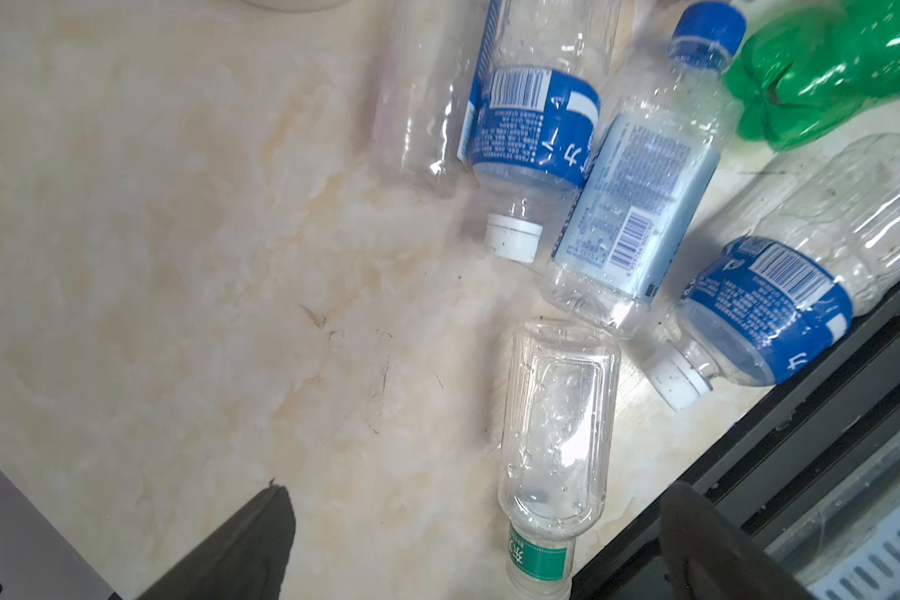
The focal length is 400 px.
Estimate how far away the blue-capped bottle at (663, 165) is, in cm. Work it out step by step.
Physical size: about 5.3 cm
Edge pixels: (605, 138), (706, 186)
Size in pixels = sqrt((706 - 605)^2 + (186 - 138)^2) = 112 px
Distance = focal length * physical size / size in pixels = 400 * 5.3 / 112 = 18.9 cm
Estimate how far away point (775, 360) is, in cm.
19.0
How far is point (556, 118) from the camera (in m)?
0.192
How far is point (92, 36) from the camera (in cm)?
28.8
